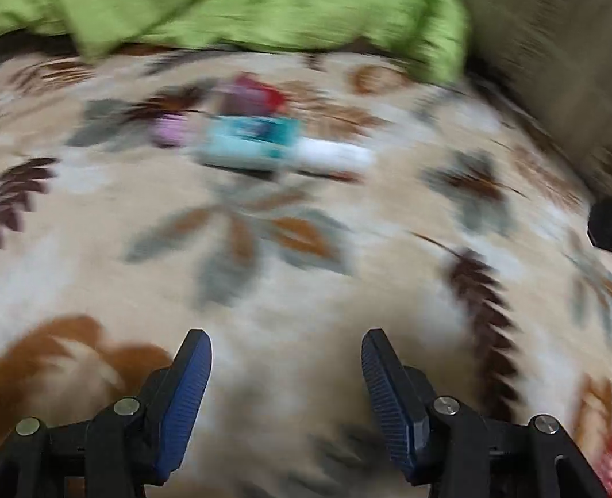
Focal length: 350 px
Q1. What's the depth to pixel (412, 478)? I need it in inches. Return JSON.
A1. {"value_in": 2.7}

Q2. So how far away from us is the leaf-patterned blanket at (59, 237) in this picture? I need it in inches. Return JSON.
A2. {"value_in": 8.0}

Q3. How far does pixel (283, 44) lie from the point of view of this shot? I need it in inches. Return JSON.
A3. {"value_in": 19.1}

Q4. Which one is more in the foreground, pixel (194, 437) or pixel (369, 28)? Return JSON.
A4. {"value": "pixel (194, 437)"}

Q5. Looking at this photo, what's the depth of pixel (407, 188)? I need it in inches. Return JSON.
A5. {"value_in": 12.6}

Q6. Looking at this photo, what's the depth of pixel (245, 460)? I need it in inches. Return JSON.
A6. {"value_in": 5.8}

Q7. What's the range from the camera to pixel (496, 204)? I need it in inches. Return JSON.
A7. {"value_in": 13.4}

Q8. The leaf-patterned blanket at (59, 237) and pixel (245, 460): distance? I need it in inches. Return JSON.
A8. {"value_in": 7.4}

